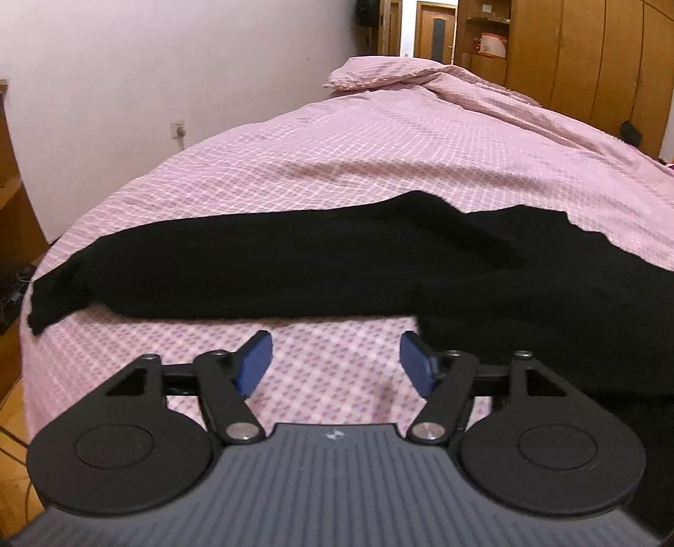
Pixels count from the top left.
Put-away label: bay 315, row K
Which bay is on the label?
The label says bay 315.

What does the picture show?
A gripper faces a black garment spread on a bed with a pink and white checked cover, in a room with a pale wall and wooden cabinets.

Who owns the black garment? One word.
Unknown

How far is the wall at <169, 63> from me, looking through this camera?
46.2 inches

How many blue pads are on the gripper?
Two blue pads

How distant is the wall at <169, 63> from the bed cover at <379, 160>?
58.2 inches

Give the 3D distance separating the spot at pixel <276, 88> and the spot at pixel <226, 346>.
86.0 inches

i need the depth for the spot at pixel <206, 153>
18.2 inches

